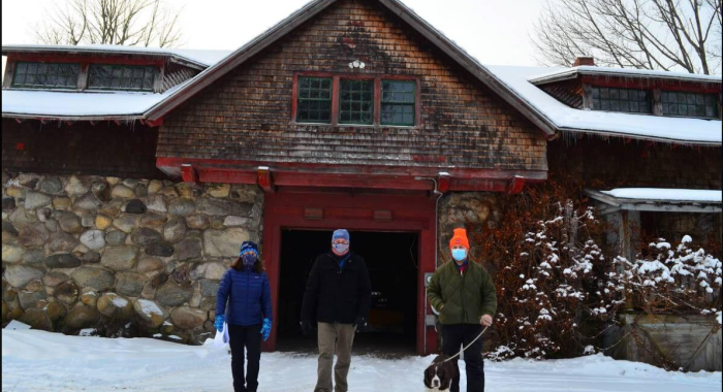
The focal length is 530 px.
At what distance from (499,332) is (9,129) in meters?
10.1

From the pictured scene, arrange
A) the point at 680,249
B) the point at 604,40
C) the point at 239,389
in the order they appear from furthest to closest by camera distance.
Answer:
1. the point at 604,40
2. the point at 680,249
3. the point at 239,389

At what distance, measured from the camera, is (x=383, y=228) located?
1031 cm

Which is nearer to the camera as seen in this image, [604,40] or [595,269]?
[595,269]

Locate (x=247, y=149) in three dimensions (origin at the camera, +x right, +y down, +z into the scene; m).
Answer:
(-2.03, -0.84, 9.41)

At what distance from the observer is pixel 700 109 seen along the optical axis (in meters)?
12.2

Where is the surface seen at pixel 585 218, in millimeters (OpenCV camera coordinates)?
(4221, 419, 10000)

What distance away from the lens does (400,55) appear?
9.98 meters

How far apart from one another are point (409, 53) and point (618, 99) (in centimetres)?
538

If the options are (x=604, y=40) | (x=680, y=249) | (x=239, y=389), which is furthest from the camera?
(x=604, y=40)

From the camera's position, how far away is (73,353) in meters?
8.08

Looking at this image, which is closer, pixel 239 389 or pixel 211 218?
pixel 239 389

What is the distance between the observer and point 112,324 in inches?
374

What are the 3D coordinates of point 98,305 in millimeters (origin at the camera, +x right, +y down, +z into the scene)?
(-4771, 1997, 9617)

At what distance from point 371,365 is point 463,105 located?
488 cm

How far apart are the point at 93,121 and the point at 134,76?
1940 mm

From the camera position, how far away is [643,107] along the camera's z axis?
1207cm

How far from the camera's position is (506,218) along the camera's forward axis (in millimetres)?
9953

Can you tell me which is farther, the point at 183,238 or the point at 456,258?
the point at 183,238

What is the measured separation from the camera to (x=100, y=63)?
1138 cm

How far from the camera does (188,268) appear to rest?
9.69 m

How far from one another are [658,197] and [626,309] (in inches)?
81.7

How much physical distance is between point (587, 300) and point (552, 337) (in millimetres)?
1091
